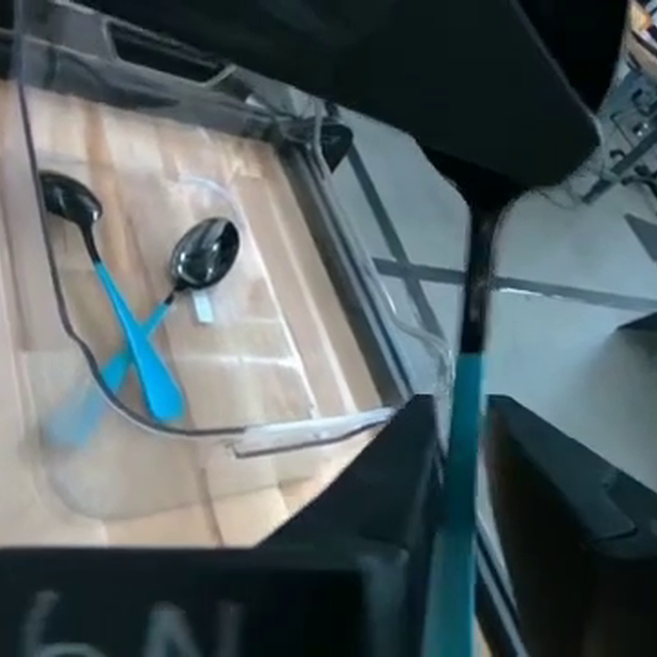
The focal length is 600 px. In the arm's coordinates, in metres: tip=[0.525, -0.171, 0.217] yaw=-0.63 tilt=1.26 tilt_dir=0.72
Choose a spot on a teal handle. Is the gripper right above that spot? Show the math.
Teal handle: at (460, 429)
Going straight down, the gripper lands: below the image
Error right in the image ≈ -0.009 m
Error up in the image ≈ -0.009 m (measured parallel to the ground, though from here the point appears above the landing spot)
Image right, in the arm's axes = (cos(yaw), sin(yaw)) = (cos(-0.63), sin(-0.63)) = (0.808, -0.589)
Image up, in the arm's axes = (-sin(yaw), cos(yaw)) = (0.589, 0.808)
Move = error right * image right + error up * image up = -0.009 * (0.808, -0.589) + (-0.009) * (0.589, 0.808) = (-0.013, -0.002) m
New position = tip + move = (0.525, -0.171) + (-0.013, -0.002) = (0.512, -0.173) m
Length of the move = sqrt((-0.013)^2 + (-0.002)^2) = 0.013 m
Lined up (within 0.02 m)? 0.013 < 0.02, so yes
